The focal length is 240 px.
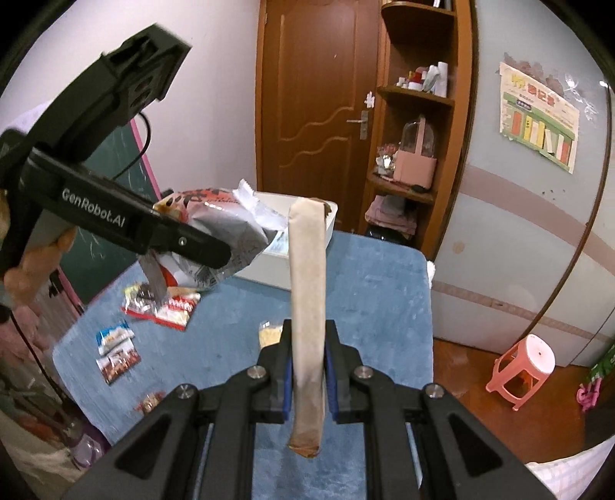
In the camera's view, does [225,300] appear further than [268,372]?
Yes

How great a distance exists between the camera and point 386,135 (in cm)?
120.0

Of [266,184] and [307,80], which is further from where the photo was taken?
[266,184]

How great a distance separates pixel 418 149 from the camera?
80.9 cm

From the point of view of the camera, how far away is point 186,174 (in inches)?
43.46

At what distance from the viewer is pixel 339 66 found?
105.8 cm

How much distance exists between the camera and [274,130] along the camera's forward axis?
4.842 ft

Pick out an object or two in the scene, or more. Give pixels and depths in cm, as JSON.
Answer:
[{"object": "blue fuzzy cloth-covered desk", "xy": [384, 277], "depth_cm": 47.1}]

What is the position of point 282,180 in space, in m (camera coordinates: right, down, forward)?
(-0.191, -0.634, 1.688)

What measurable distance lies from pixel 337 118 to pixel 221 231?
147.3 centimetres

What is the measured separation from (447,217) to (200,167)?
1.290m

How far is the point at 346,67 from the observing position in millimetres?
1048

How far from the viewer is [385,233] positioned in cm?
116.4

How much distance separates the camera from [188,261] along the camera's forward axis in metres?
0.135

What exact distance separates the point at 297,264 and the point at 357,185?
5.052ft

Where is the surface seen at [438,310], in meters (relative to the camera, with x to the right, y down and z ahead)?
(0.644, 0.223, 1.017)

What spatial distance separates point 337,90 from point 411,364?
4.912 feet

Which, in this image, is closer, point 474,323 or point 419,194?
point 419,194
